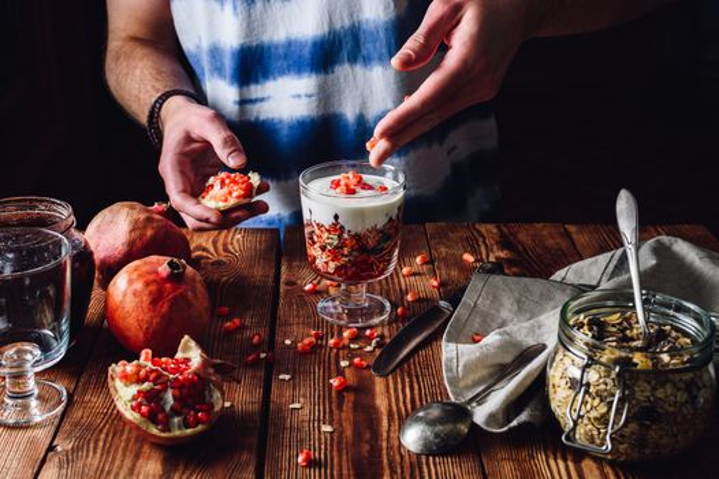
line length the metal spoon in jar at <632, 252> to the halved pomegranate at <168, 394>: 1.1 feet.
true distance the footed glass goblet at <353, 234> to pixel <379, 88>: 1.0 feet.
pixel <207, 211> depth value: 4.2 feet.
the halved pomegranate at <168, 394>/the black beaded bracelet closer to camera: The halved pomegranate.
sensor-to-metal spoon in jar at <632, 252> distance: 3.4 feet.
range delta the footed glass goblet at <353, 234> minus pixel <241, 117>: -1.0 feet.
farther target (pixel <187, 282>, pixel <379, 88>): Pixel <379, 88>.
